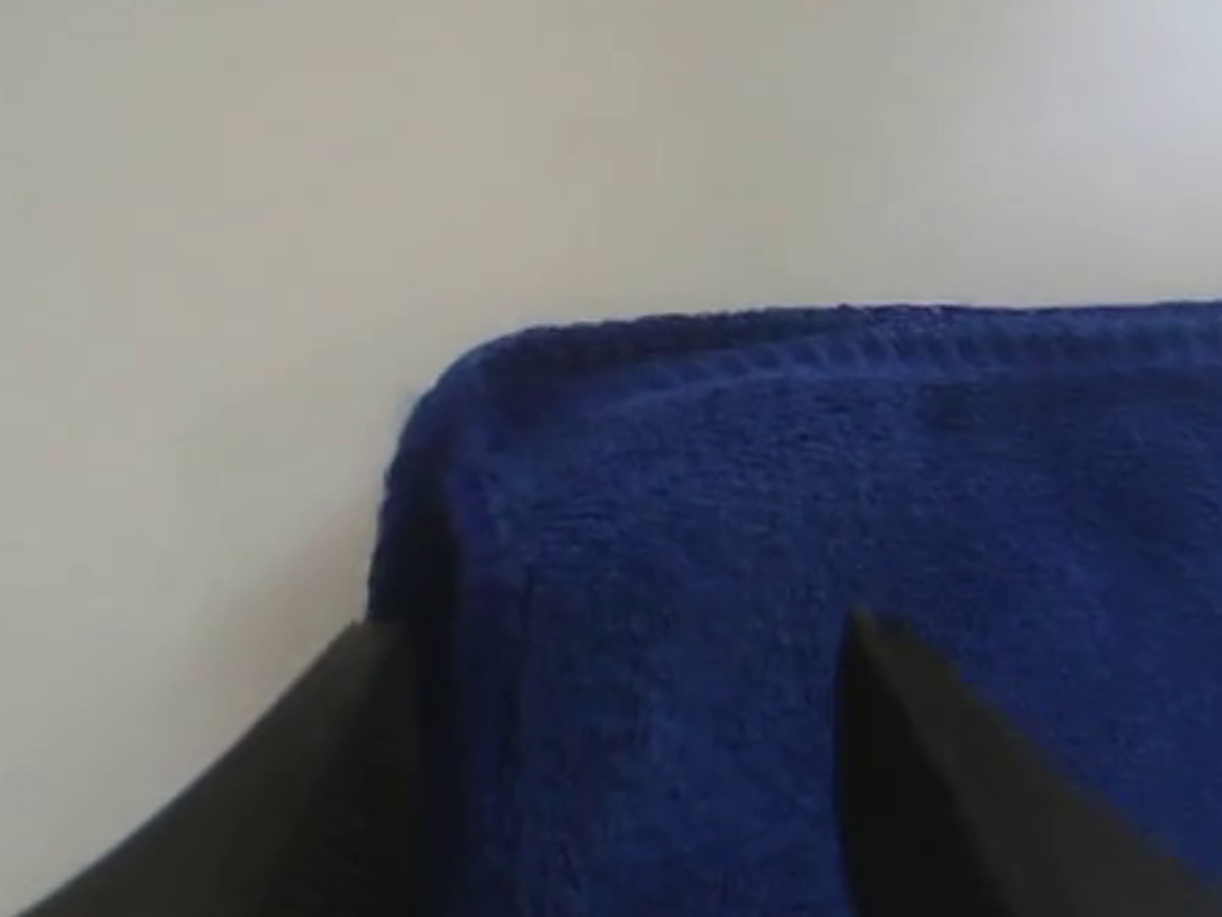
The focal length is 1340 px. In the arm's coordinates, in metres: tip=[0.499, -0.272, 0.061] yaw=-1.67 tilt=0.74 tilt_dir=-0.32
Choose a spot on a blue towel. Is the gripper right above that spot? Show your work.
Blue towel: pixel (1185, 529)
Spot straight below the gripper: (588, 735)
Offset right in the image ≈ 0.076 m
Offset up in the image ≈ 0.027 m
Image right, in the arm's axes = (cos(yaw), sin(yaw)) = (cos(-1.67), sin(-1.67)) = (-0.099, -0.995)
Image up, in the arm's axes = (-sin(yaw), cos(yaw)) = (0.995, -0.099)
Move = offset right * image right + offset up * image up = 0.076 * (-0.099, -0.995) + 0.027 * (0.995, -0.099) = (0.019, -0.078) m
Target = tip + move = (0.499, -0.272) + (0.019, -0.078) = (0.518, -0.350) m
Distance to move = sqrt(0.019^2 + (-0.078)^2) = 0.080 m
Lined up (within 0.02 m)? 0.080 >= 0.02, so no
